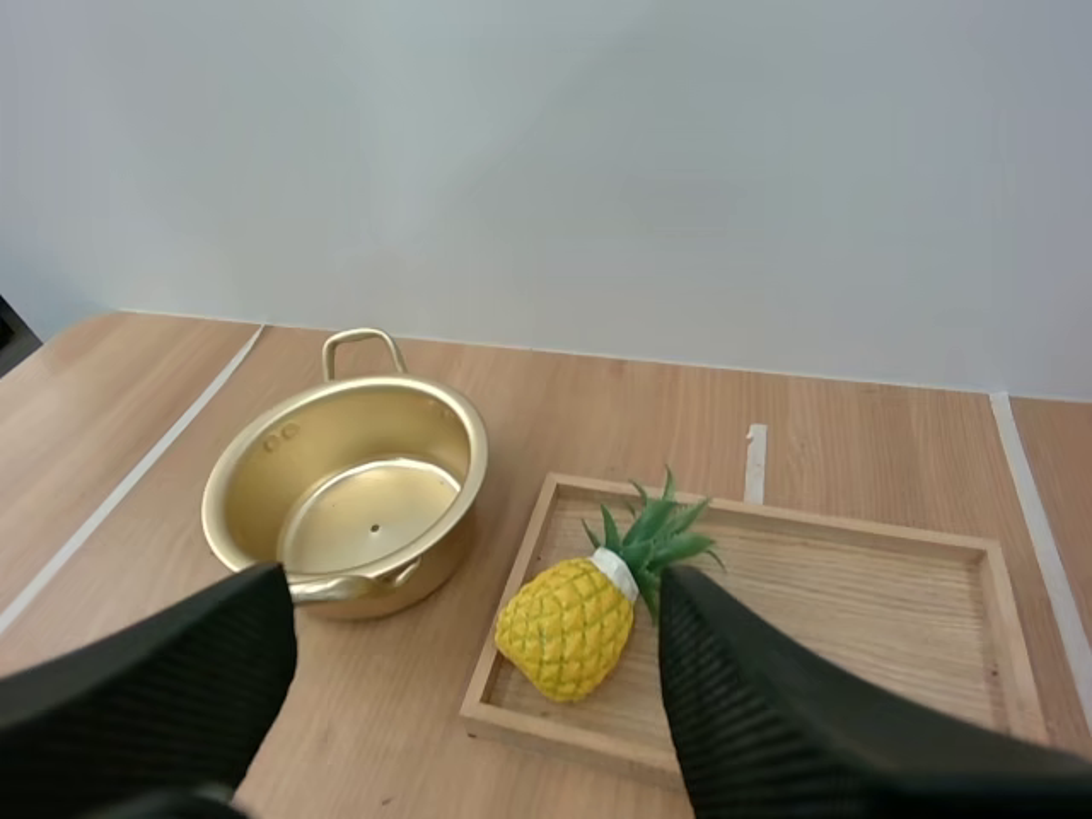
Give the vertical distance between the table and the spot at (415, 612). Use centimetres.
It's 0.0 centimeters up.
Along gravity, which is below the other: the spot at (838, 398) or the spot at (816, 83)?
The spot at (838, 398) is lower.
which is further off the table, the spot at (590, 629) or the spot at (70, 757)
It's the spot at (70, 757).
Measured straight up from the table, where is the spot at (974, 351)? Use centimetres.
It's 3.7 centimeters up.
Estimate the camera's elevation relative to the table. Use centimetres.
The camera is at 34.9 centimeters.
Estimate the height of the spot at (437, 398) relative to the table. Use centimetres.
Its height is 6.7 centimeters.
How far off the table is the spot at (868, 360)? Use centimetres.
Its height is 2.0 centimeters.
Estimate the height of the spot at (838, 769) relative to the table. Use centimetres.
It's 28.4 centimeters up.
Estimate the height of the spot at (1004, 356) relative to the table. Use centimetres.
Its height is 3.5 centimeters.
